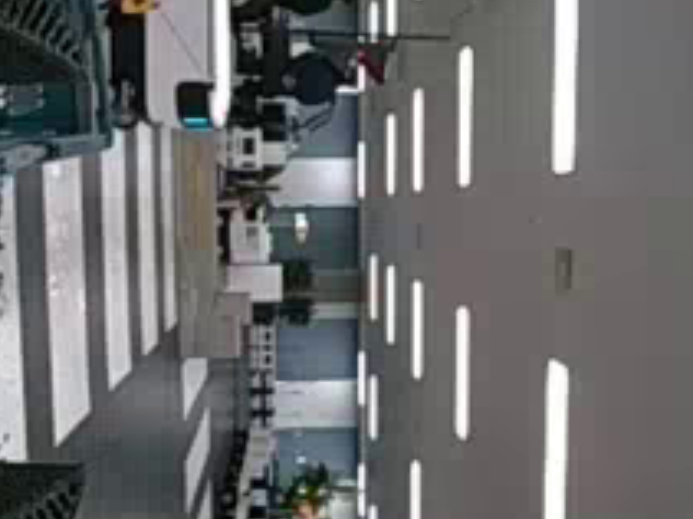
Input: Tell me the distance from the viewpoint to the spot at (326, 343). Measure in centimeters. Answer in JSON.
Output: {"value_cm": 1150.6}
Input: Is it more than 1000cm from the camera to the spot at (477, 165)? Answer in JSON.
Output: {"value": false}
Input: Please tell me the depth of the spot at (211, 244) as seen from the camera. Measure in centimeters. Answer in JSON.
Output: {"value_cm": 775.7}
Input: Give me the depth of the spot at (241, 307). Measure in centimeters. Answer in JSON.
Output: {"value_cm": 783.8}
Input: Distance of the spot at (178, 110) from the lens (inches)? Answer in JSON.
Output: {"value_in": 143.9}
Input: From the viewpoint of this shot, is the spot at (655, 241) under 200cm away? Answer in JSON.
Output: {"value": false}
